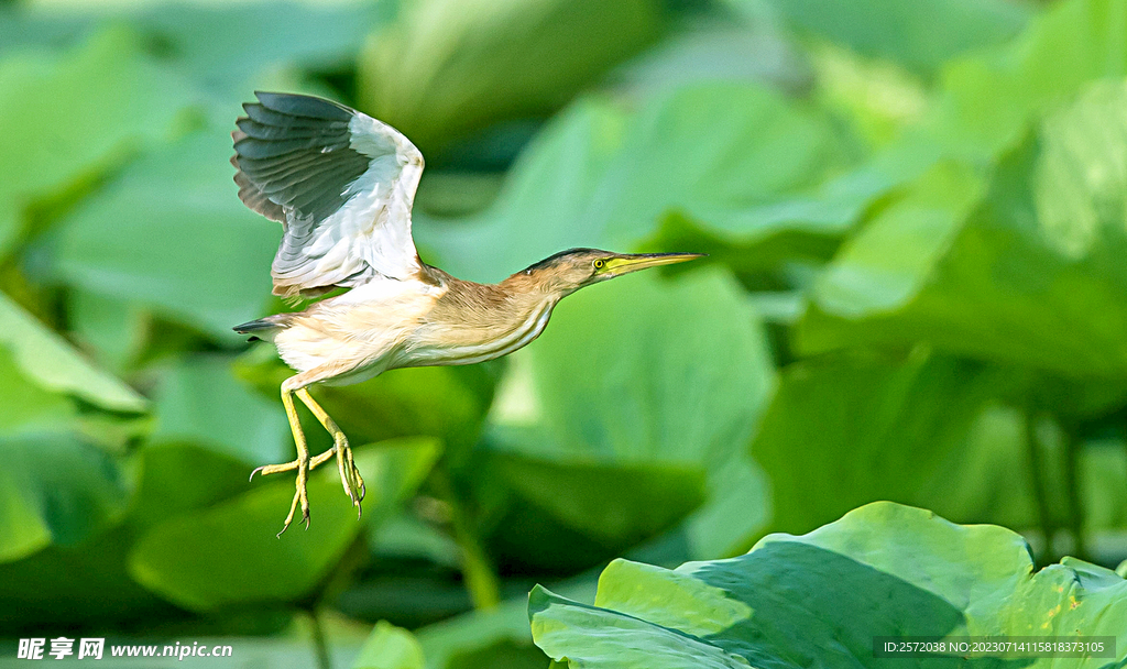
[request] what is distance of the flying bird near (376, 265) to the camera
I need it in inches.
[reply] 49.4 inches.
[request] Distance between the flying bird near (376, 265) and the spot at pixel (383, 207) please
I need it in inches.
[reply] 1.6 inches.
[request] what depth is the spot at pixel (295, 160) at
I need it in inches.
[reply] 48.7 inches.
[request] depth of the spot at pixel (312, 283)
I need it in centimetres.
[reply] 125.1 centimetres.
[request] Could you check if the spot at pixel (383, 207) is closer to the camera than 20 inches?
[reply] No.
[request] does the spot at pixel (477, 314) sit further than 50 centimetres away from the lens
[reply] Yes.
